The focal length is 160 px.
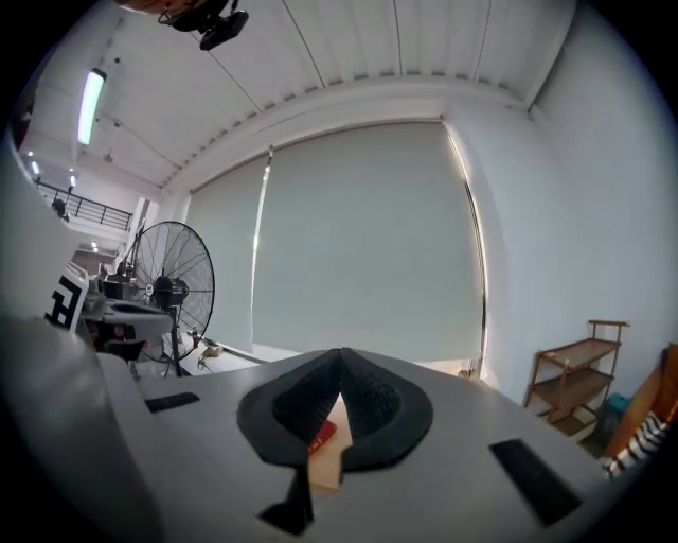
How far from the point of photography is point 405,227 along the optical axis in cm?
100.5

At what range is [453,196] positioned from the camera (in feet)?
3.070

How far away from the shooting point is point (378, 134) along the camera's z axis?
1139 millimetres

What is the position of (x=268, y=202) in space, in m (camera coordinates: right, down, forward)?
(-0.665, -0.632, 1.346)

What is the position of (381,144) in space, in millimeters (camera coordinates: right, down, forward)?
(356, -1057, 1119)

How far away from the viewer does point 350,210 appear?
1120 millimetres

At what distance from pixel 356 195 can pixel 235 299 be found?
4.590ft

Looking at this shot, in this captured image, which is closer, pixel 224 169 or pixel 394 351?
pixel 394 351

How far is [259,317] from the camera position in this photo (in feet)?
4.010

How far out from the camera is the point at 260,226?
4.384 feet

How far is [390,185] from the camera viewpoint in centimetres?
106.3

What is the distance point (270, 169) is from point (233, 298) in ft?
4.422

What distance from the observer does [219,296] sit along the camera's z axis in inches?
55.16

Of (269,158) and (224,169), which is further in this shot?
(224,169)

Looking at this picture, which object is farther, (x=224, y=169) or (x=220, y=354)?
(x=224, y=169)

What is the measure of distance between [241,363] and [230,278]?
816 millimetres

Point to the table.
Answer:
(434, 467)

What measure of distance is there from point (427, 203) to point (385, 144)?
645 mm
